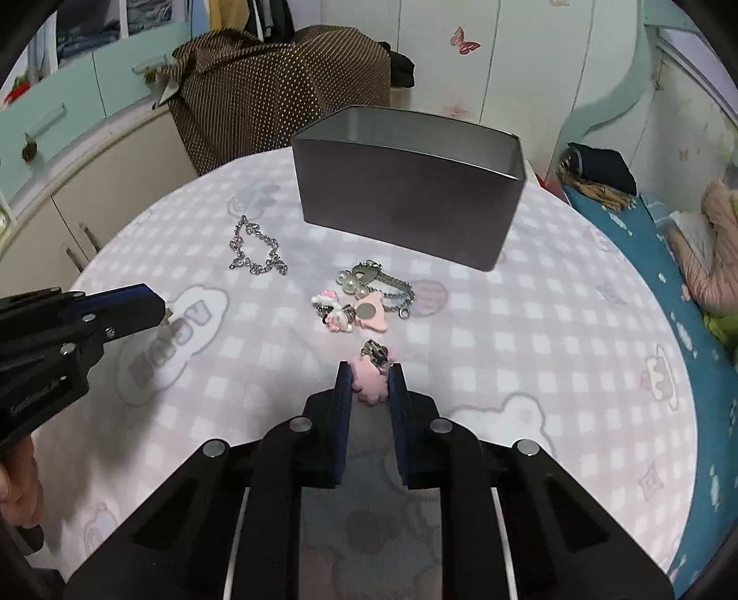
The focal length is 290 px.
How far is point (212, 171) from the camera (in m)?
0.276
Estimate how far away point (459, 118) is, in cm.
102.1
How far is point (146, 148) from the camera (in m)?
0.513
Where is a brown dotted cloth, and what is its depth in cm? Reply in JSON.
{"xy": [244, 94], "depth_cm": 49.6}
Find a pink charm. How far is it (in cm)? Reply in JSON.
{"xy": [370, 311], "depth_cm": 15.0}
